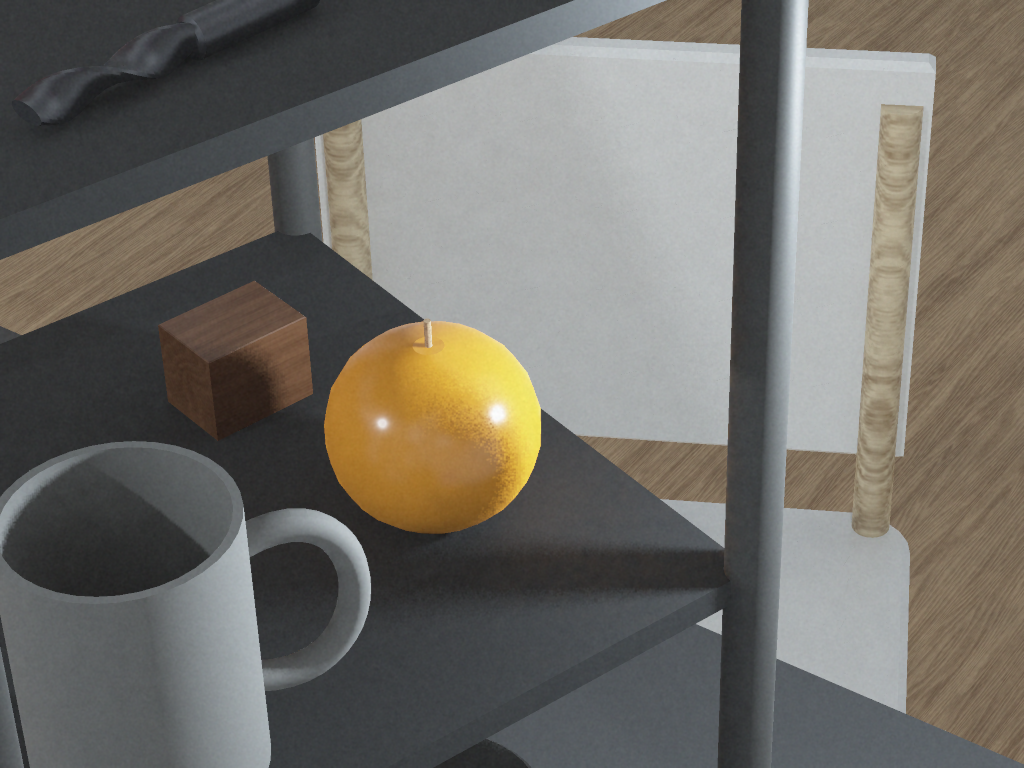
How far away from the viewer does the mug at pixel (163, 641) sit? Answer: 70.3 centimeters from the camera.
Give me the range from the camera to the spot at (429, 57). Answer: I'd say 64.5 centimeters.
How far is the spot at (772, 689) from where the picture was taken? Answer: 86.8 centimeters from the camera.
Any idea how far the mug at pixel (163, 641) is from the spot at (323, 201)? Answer: It comes to 108.0 centimeters.
How far from the camera would you say the block at pixel (236, 359) is? Answer: Roughly 89.4 centimeters from the viewpoint.
is the spot at (463, 754) nearer to camera compared to the spot at (112, 147)
(yes/no) Answer: no
Depth estimate for the spot at (323, 201), please. Answer: Close to 176.3 centimeters.
